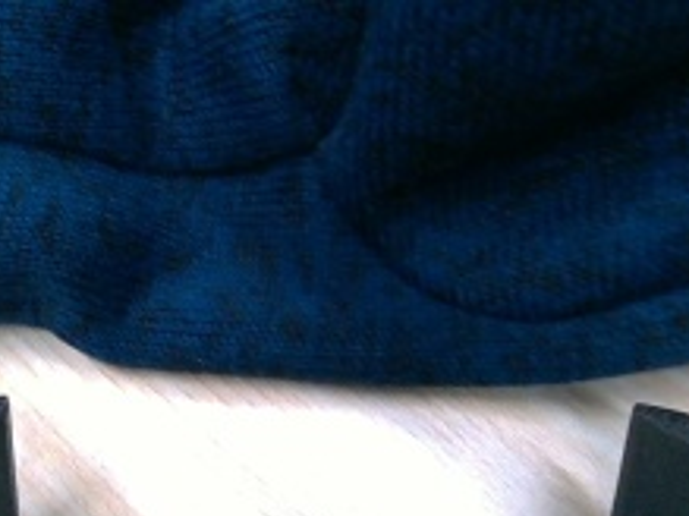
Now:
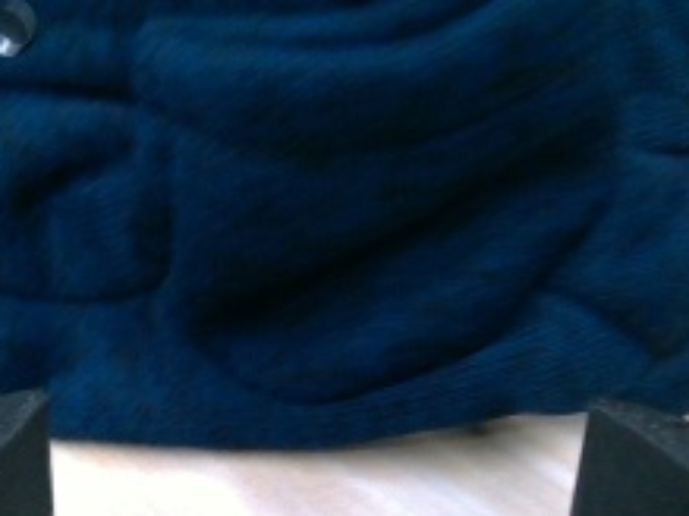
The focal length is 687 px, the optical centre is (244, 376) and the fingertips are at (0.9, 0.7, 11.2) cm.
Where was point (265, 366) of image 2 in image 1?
[467, 266]
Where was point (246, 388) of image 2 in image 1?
[437, 298]
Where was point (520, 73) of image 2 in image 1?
out of view
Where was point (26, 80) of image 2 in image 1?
out of view
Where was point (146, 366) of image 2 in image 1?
[289, 266]
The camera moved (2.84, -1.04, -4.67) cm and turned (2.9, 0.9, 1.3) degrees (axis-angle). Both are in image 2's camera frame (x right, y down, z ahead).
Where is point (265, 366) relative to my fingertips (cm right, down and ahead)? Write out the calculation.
Same point in image 1: (467, 266)
Lens distortion: small
Corrected for the turn = (467, 266) rotated by (-2.9, -0.9, -1.3) degrees = (452, 297)
Parallax in x = 452 − 265 = 187 px
Pixels from centre = 452 − 244 = 208 px
Depth = (focal length × move right − pixels from centre × move ahead) ÷ parallax = (687 × 2.84 − 208 × (-4.67)) ÷ 187 = (1951.08 − (-971.36)) ÷ 187 = 2922.44 ÷ 187 = 15.6 cm
Right of the camera = (x − centre x) × depth ÷ focal length = (265 − 244) × 15.6 ÷ 687 = 0.5 cm
Down from the camera = (y − centre y) × depth ÷ focal length = (366 − 376) × 15.6 ÷ 687 = -0.2 cm
From the fingertips = (right, down, depth) − fingertips = (0.5, -0.2, 15.6) − (0.9, 0.7, 11.2) = (-0.4, -0.9, 4.4) cm
Would the fingertips close on that exact spot? no
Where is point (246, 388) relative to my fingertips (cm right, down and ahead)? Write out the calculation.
Same point in image 1: (437, 298)
Lens distortion: small
Corrected for the turn = (437, 298) rotated by (-2.9, -0.9, -1.3) degrees = (423, 329)
Parallax in x = 423 − 246 = 177 px
Pixels from centre = 423 − 244 = 179 px
Depth = (focal length × move right − pixels from centre × move ahead) ÷ parallax = (687 × 2.84 − 179 × (-4.67)) ÷ 177 = (1951.08 − (-835.93)) ÷ 177 = 2787.01 ÷ 177 = 15.7 cm
Right of the camera = (x − centre x) × depth ÷ focal length = (246 − 244) × 15.7 ÷ 687 = 0.0 cm
Down from the camera = (y − centre y) × depth ÷ focal length = (388 − 376) × 15.7 ÷ 687 = 0.3 cm
From the fingertips = (right, down, depth) − fingertips = (0.0, 0.3, 15.7) − (0.9, 0.7, 11.2) = (-0.9, -0.4, 4.5) cm
Would the fingertips close on that exact spot? no
